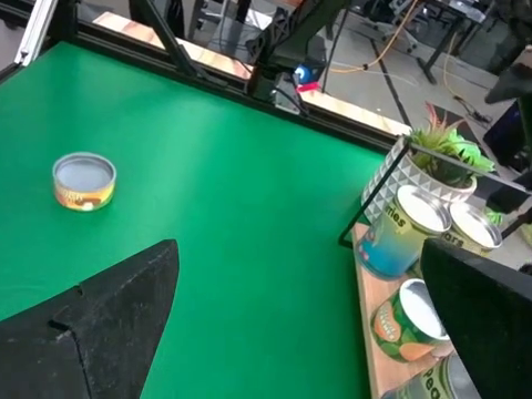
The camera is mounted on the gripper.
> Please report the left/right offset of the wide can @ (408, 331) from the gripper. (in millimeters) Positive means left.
-113
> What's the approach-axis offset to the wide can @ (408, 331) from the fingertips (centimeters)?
17.8
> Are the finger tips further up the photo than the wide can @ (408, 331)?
yes
